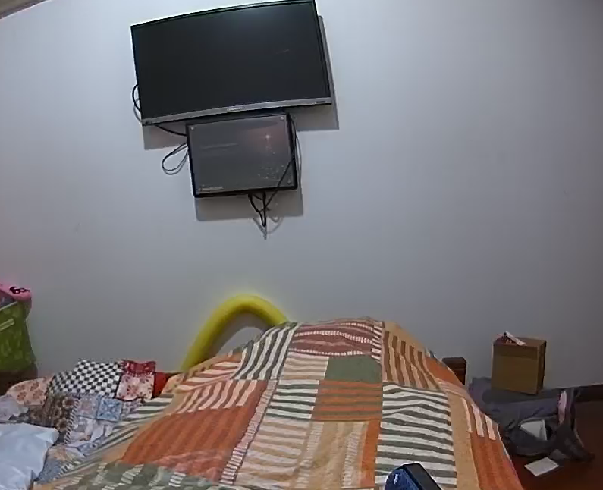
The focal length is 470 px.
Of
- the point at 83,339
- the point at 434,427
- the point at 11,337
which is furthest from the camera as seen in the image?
the point at 83,339

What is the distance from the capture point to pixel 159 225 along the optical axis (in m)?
1.83

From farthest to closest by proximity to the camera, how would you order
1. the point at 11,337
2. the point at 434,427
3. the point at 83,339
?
1. the point at 83,339
2. the point at 11,337
3. the point at 434,427

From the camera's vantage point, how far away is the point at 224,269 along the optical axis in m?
1.84

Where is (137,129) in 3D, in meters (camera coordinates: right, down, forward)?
(-0.633, -0.488, 1.785)

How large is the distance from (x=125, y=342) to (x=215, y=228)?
0.63 metres

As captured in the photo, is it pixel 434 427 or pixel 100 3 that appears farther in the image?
pixel 100 3

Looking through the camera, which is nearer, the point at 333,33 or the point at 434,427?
the point at 434,427

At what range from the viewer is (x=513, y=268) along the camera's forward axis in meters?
1.83

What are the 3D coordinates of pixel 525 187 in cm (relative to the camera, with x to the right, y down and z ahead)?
(93.9, -27.3, 179.4)

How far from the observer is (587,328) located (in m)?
1.85

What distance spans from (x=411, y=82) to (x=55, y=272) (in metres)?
1.69

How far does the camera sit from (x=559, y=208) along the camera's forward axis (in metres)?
1.80

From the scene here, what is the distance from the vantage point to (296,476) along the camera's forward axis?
1.928ft

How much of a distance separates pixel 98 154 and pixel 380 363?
1.46 metres

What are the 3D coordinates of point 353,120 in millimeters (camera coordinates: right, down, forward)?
(217, -484, 1776)

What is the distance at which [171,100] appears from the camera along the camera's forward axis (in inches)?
67.02

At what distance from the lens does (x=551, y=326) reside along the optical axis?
1854mm

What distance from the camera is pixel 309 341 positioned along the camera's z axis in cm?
98.4

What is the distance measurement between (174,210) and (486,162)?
127.4 centimetres

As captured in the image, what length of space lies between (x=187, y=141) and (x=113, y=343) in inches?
36.40

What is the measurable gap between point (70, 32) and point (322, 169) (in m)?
1.24

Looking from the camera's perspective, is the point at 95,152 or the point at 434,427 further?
the point at 95,152
